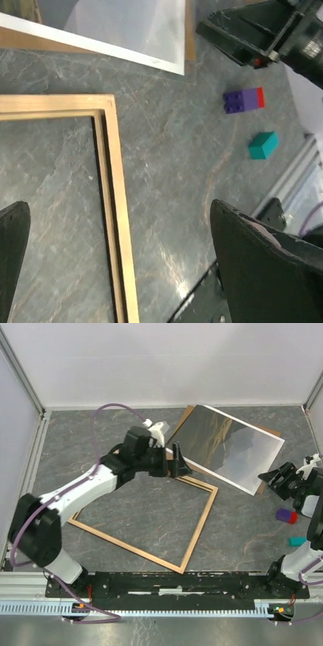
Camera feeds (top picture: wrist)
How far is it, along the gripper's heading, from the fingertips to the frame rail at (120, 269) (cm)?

5.1

